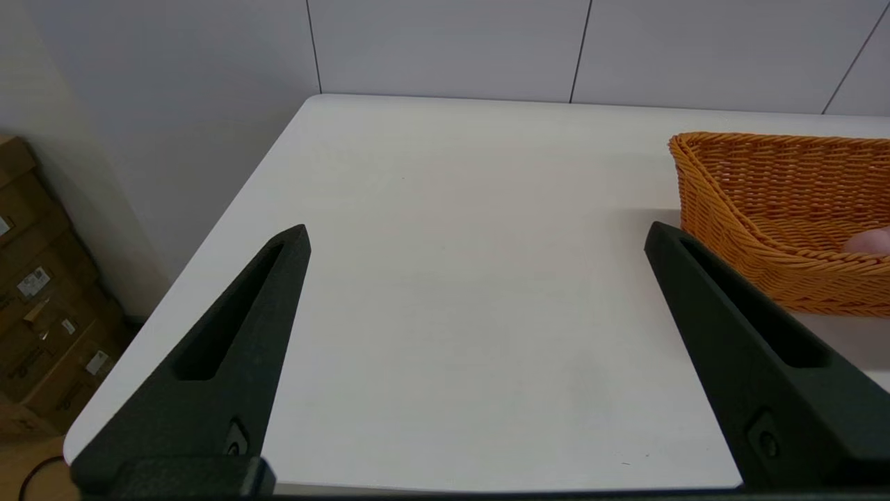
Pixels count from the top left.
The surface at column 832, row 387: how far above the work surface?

216 millimetres

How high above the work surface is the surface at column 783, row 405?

212 millimetres

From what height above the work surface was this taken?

275 millimetres

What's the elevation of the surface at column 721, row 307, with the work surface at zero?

211 millimetres

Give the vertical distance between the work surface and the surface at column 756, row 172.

55 millimetres

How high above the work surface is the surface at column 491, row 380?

0 millimetres

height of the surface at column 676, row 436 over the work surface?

0 millimetres

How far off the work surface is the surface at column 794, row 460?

207 millimetres

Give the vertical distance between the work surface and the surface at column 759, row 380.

210 millimetres

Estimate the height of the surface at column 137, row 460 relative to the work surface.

215 millimetres

